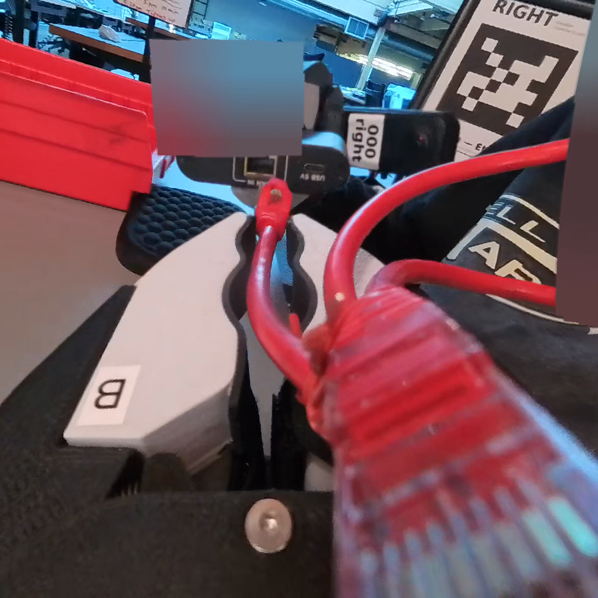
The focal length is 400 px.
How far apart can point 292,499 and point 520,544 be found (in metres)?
0.027

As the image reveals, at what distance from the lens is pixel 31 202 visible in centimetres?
34.2

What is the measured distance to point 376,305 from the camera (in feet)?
0.287

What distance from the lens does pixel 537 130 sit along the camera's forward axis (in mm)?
335

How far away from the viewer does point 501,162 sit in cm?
12.0

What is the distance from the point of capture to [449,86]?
0.667 metres

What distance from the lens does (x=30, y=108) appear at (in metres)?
0.316

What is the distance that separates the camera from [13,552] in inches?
2.06

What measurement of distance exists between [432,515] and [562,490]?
0.018 metres

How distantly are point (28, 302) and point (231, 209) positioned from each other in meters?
0.235

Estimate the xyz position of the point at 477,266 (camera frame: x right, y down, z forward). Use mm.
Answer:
(112, -24, 265)

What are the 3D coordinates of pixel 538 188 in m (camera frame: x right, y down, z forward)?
(0.156, -0.076, 0.269)

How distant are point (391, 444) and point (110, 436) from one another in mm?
44

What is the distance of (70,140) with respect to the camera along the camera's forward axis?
1.108 feet

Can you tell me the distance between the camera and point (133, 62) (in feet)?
5.073

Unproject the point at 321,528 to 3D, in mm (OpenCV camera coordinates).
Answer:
(2, 27, 53)
